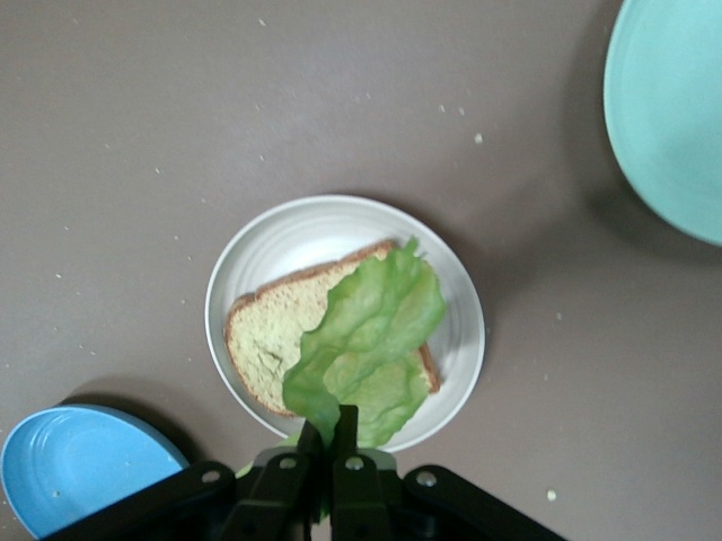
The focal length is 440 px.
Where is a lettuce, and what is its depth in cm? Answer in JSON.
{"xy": [387, 307], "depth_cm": 15.3}
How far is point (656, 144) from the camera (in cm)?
25.2
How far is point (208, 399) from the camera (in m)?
0.372
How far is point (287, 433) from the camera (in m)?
0.340
